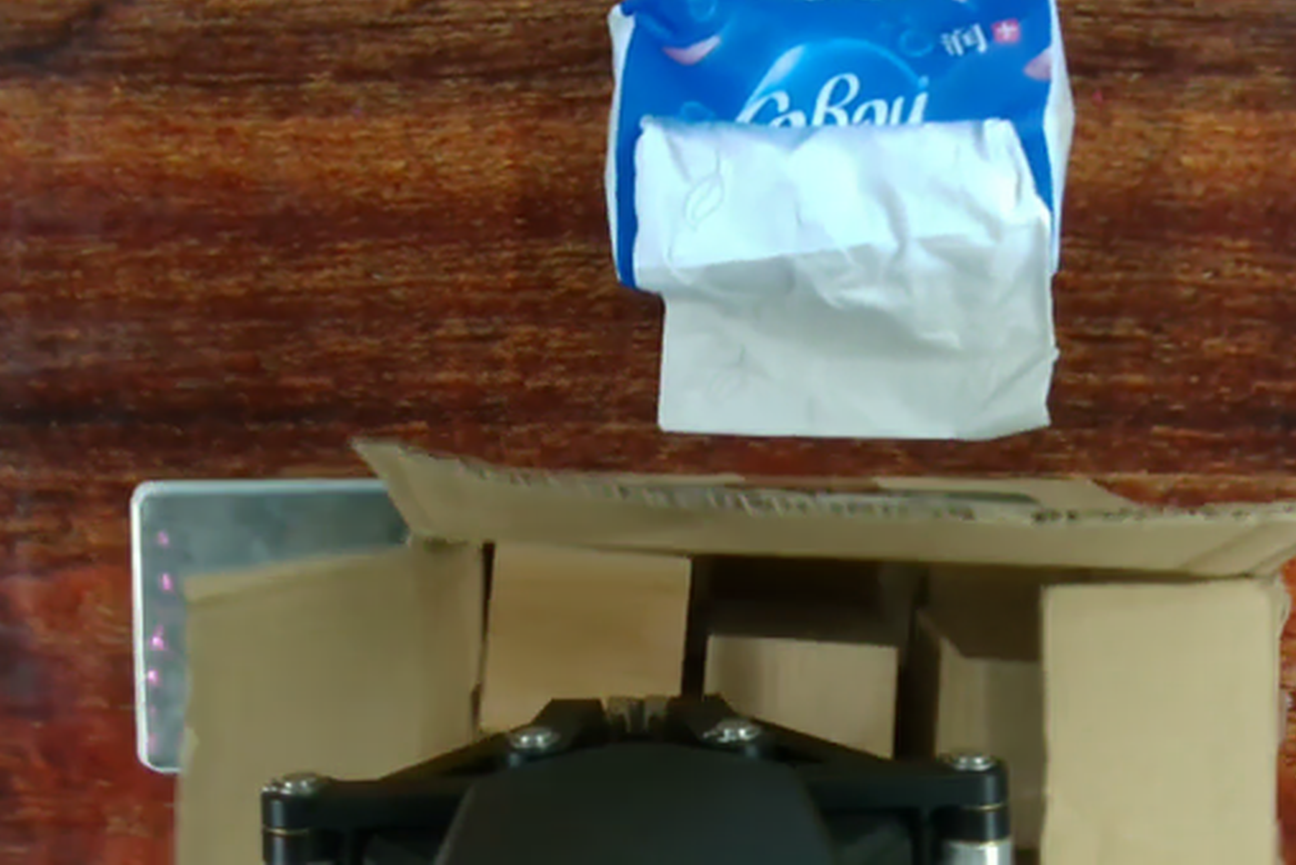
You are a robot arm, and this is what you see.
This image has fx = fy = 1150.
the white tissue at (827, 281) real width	133mm
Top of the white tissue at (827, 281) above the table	56mm
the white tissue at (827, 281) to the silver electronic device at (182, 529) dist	245mm
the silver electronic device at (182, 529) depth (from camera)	417mm
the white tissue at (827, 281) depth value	374mm
